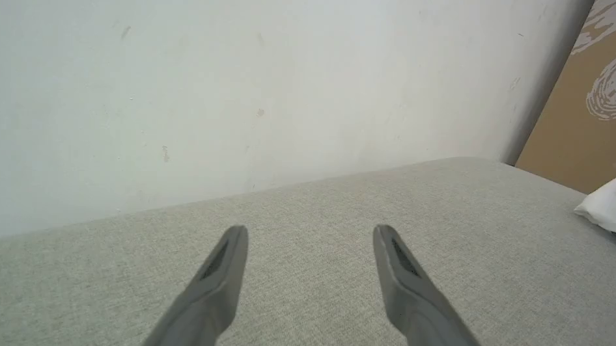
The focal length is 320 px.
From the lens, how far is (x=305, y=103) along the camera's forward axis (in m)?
0.485

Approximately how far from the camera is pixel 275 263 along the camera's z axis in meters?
0.208

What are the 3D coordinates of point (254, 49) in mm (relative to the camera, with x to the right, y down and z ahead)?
(-66, -151, 404)

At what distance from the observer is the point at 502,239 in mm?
269

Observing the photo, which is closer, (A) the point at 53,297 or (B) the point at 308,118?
(A) the point at 53,297

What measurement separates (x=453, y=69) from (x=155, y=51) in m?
0.566

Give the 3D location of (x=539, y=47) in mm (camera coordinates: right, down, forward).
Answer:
(626, -343, 849)

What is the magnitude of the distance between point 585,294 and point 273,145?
1.278ft

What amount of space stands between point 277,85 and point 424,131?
0.397 m

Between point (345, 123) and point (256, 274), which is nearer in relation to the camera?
point (256, 274)

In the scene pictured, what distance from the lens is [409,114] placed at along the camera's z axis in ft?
2.115

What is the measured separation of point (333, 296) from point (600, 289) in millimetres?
205

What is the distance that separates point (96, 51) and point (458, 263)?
370mm

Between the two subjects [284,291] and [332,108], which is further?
[332,108]

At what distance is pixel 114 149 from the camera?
361mm

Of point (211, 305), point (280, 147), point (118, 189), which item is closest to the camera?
point (211, 305)

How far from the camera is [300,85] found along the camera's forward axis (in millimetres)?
466

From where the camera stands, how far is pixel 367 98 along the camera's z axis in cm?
55.6

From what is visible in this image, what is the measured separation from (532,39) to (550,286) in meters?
0.841

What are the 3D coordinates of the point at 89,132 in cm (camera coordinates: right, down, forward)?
(-22.6, -4.2, 34.1)

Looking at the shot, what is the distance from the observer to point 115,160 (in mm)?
367

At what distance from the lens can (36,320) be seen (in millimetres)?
154

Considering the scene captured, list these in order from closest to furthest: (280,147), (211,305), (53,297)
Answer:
1. (211,305)
2. (53,297)
3. (280,147)
